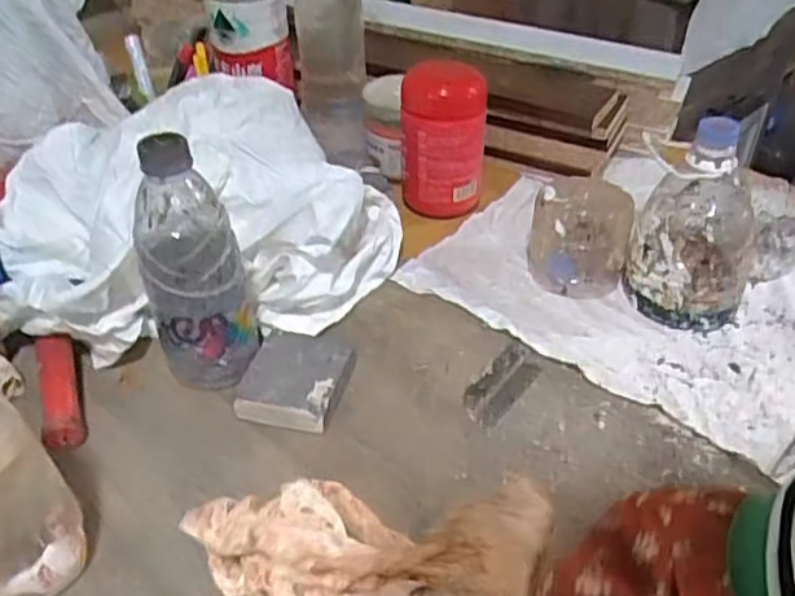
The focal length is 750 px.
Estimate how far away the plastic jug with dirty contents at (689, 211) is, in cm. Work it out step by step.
Opposite edges: (712, 116), (677, 328)
Physical size ≈ 18.2 cm
Size in pixels = √((712 - 677)² + (328 - 116)²) = 215 px
Depth = focal length · physical size / size in pixels = 750 · 18.2 / 215 = 63.5 cm
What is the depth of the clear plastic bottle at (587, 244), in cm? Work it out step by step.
Opposite edges: (580, 177), (580, 298)
Physical size ≈ 11.0 cm
Size in pixels = 298 - 177 = 121 px
Depth = focal length · physical size / size in pixels = 750 · 11.0 / 121 = 68.2 cm
